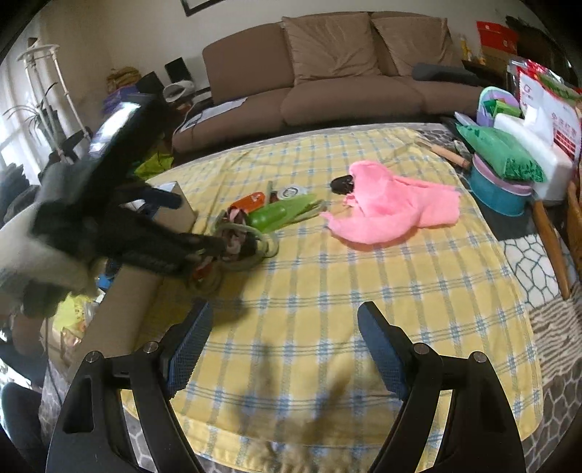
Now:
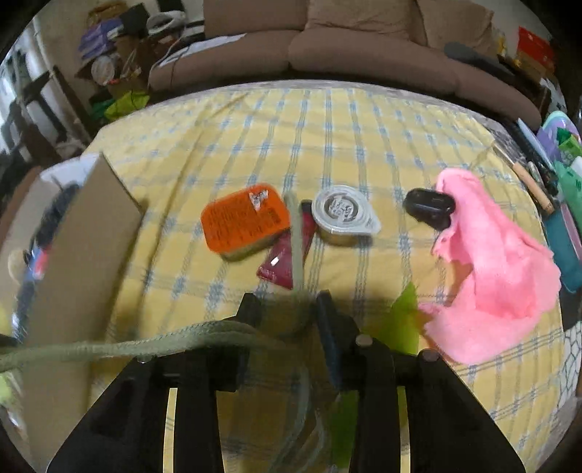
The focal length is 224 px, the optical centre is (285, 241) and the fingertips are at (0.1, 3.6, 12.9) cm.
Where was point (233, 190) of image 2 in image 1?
[244, 197]
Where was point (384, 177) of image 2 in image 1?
[322, 179]
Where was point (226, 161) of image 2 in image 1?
[241, 188]
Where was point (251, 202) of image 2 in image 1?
[252, 199]
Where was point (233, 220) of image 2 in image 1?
[243, 206]
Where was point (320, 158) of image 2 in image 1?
[289, 178]
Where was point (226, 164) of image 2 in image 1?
[241, 189]
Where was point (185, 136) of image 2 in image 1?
[215, 179]
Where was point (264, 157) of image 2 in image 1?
[260, 183]
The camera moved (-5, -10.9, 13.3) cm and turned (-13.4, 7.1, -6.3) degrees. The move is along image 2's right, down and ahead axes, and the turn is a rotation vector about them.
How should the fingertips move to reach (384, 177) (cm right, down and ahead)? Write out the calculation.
Same point in image 1: (322, 179)
Lens distortion: too large to triangulate
Depth by eye ≈ 16.6 cm
Right of the camera ≈ 8.1 cm
Down from the camera ≈ -5.2 cm
Offset = (right, down, depth) - fingertips = (8.1, -5.2, 16.6) - (0.1, 3.6, 12.9) = (8.0, -8.8, 3.7) cm
If I closed now, would that point be between the fingertips? no
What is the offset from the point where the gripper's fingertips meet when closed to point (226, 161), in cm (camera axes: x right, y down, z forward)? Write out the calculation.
Same point in image 1: (241, 188)
Lens distortion: small
With the camera's turn undone = (241, 188) rotated by (13.4, -7.1, 6.3) degrees = (216, 118)
Parallax in y = 118 - 161 = -43 px
Pixels from centre = 118 - 241 = -123 px
Depth = (focal length * move down - pixels from centre * move ahead) / parallax = (224 * (-10.9) - (-123) * 13.3) / (-43) = (-2441.6 - (-1635.9)) / (-43) = -805.7 / (-43) = 18.7 cm
Right of the camera ≈ -5.2 cm
Down from the camera ≈ -7.2 cm
Offset = (right, down, depth) - fingertips = (-5.2, -7.2, 18.7) - (0.1, 3.6, 12.9) = (-5.3, -10.8, 5.8) cm
If I closed now, would that point be between the fingertips? no
